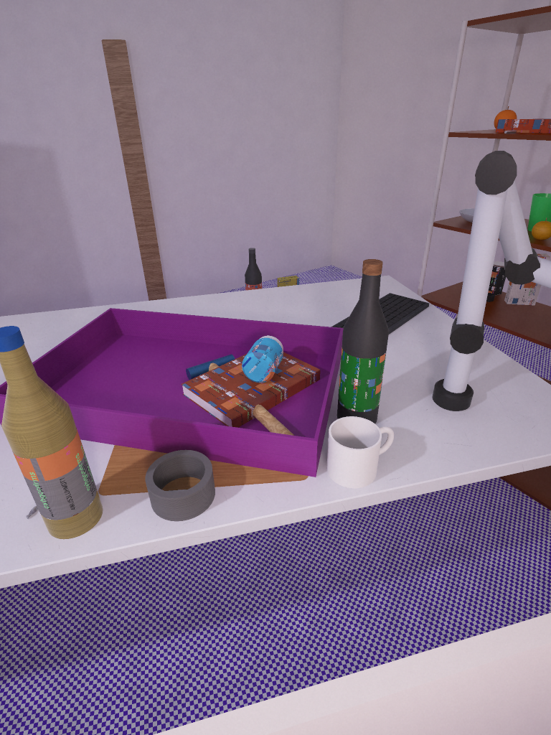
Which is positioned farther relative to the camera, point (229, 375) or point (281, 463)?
point (229, 375)

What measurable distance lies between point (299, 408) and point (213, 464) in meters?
0.212

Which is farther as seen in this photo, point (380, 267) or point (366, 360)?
point (366, 360)

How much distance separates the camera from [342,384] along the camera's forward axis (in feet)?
2.483

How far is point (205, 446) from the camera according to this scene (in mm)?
703

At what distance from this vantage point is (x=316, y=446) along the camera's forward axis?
25.50 inches

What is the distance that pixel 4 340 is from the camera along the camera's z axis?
17.96 inches

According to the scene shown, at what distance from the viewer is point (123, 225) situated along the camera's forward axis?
109.43 inches

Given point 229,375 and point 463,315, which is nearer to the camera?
point 463,315

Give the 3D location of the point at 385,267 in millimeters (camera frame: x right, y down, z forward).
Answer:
(890, -808, 3428)

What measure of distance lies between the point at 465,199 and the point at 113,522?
2853 millimetres

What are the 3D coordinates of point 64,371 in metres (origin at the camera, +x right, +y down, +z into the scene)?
(-0.471, 0.009, 0.949)

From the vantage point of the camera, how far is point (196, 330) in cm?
106.5

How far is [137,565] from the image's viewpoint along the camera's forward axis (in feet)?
4.467

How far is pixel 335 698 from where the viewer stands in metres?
0.317

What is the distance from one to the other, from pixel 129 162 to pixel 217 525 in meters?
2.650

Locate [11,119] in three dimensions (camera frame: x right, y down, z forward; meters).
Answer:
(-1.394, -1.307, 2.238)

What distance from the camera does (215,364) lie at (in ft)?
3.078

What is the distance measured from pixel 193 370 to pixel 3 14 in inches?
92.79

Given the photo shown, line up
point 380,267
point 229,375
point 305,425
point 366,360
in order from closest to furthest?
point 380,267 → point 366,360 → point 305,425 → point 229,375

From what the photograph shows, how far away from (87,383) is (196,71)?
254.9 centimetres

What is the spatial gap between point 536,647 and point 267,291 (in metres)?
1.168

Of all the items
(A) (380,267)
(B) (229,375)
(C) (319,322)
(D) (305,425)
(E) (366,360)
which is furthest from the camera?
(C) (319,322)
